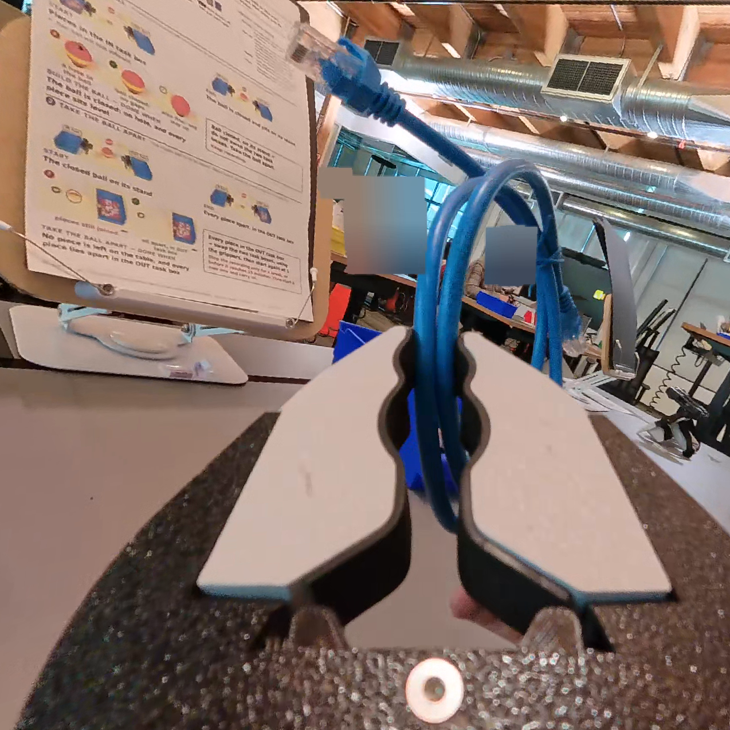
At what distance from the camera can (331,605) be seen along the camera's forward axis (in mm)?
66

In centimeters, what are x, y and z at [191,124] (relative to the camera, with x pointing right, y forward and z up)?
(-16.8, 51.7, 24.6)

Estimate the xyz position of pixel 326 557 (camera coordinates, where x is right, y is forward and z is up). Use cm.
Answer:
(-0.5, 6.8, -2.8)

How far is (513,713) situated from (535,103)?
199.65 inches

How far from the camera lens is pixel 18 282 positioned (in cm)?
41.6

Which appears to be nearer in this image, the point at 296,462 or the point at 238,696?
the point at 238,696

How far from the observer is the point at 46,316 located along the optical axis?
605 mm

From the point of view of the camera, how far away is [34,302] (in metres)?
2.209

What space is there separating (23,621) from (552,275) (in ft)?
0.988

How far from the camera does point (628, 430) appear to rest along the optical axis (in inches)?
47.57

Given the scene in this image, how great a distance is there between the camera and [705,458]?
1275mm

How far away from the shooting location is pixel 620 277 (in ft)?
4.352

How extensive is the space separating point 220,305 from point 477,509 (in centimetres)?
48.0

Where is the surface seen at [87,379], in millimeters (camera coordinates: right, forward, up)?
(-262, 505, -16)

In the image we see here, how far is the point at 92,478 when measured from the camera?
37.3 cm

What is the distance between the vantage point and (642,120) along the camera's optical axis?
3.436 m

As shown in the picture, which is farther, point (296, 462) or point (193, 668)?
point (296, 462)

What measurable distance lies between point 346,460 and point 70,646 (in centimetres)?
4.3

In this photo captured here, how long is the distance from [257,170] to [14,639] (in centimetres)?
48.3
